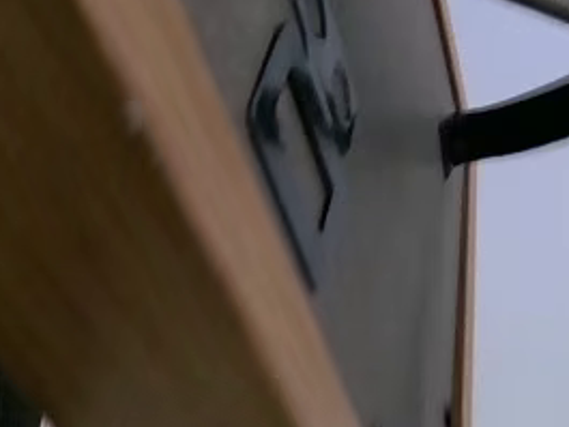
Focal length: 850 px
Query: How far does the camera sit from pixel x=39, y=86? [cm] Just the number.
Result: 5
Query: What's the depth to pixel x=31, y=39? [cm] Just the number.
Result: 5
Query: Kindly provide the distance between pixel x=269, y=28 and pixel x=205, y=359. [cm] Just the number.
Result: 3
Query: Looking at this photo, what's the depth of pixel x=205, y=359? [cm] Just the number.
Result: 6
